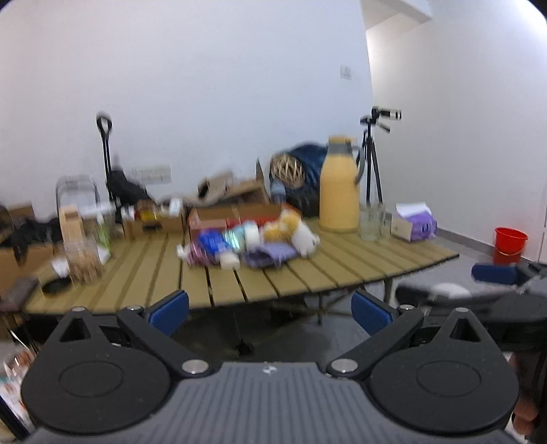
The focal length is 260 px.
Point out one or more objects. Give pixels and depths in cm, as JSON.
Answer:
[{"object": "plush dog", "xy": [294, 232], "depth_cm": 60.8}]

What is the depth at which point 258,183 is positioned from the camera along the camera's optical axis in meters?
1.079

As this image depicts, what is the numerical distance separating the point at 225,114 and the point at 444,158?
2.061 metres

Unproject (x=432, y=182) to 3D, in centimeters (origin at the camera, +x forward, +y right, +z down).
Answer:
(218.7, 164.7, -47.1)

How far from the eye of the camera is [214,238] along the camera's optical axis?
579 millimetres

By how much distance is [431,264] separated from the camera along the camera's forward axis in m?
0.534

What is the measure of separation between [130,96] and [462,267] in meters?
2.579

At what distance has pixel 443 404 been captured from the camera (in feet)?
0.121

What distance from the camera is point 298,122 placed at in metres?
1.487

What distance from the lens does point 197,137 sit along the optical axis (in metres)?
1.339

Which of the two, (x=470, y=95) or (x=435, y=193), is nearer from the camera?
(x=470, y=95)

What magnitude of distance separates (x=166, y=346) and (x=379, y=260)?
58.5 cm

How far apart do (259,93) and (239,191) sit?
750mm

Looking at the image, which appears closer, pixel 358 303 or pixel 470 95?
pixel 358 303

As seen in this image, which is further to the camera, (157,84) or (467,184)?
(467,184)

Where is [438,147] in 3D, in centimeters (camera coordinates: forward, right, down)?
(204.9, 166.5, -81.5)

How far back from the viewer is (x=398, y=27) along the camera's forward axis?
205.5 cm

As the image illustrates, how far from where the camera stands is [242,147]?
4.674ft
